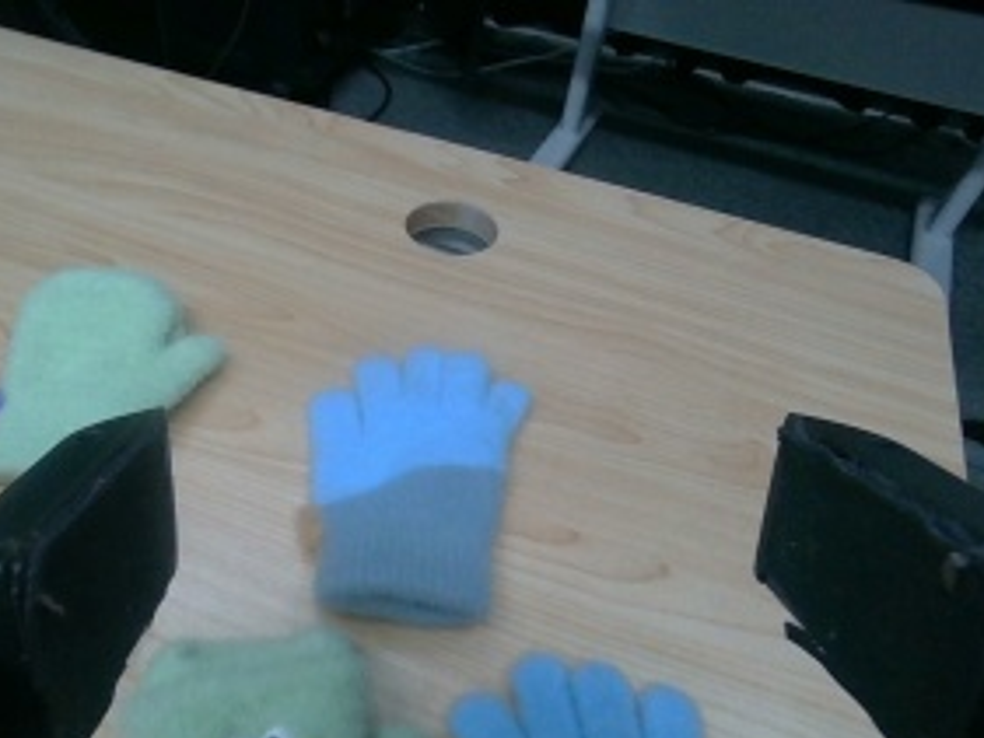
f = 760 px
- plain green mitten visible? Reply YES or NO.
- YES
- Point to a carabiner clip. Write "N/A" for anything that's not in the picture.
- N/A
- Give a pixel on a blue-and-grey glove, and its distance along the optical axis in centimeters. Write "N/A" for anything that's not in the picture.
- (x=411, y=473), 28.2cm
